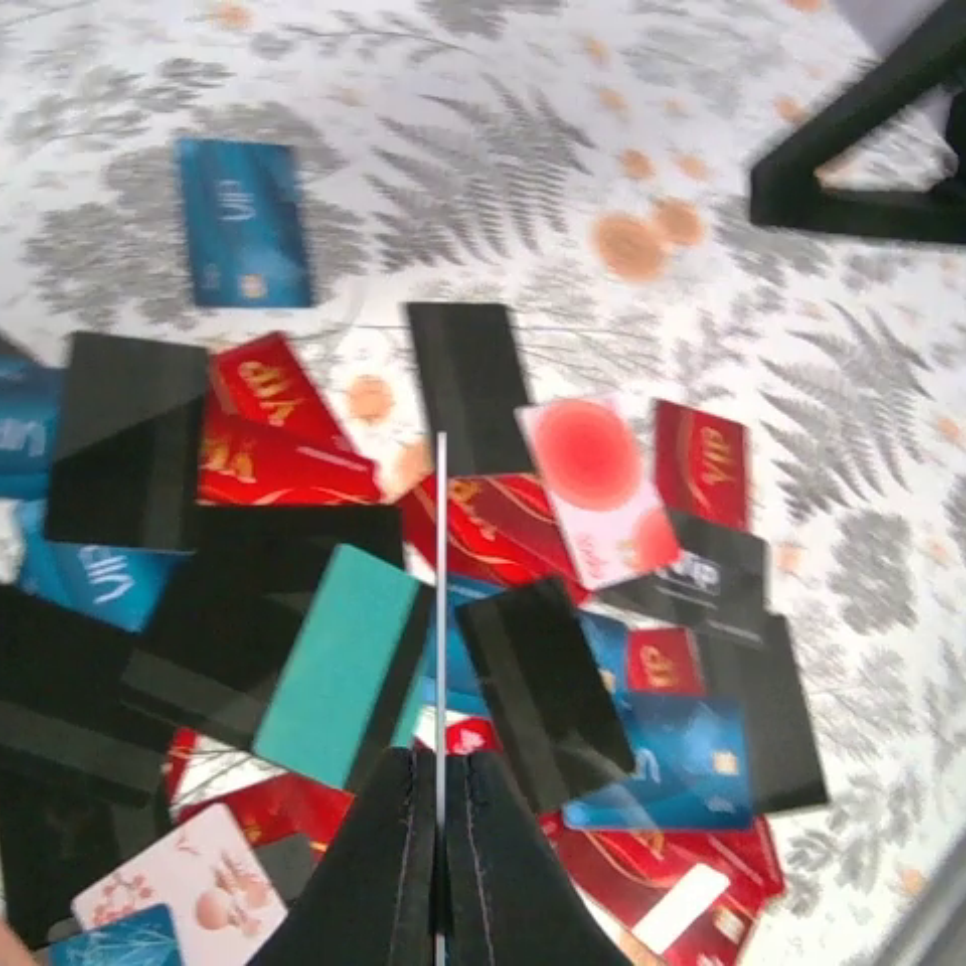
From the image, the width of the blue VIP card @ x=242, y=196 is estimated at 2.0 inches.
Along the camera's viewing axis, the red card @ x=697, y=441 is 16.5 inches out.
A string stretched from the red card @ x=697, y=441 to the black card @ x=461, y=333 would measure 5.0 inches.
